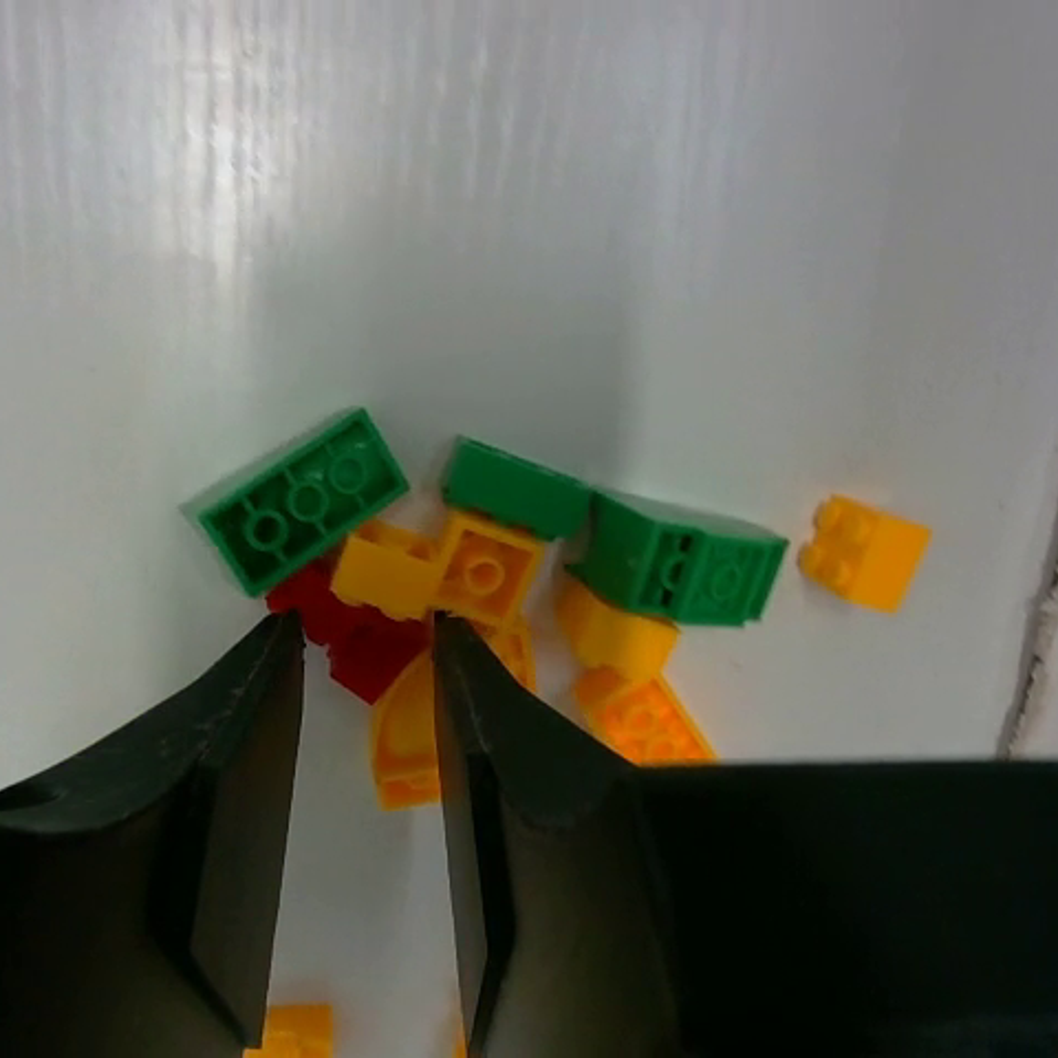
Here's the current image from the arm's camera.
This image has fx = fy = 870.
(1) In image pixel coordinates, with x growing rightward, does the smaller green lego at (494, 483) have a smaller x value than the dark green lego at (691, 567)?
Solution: yes
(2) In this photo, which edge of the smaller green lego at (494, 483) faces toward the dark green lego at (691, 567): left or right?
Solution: right
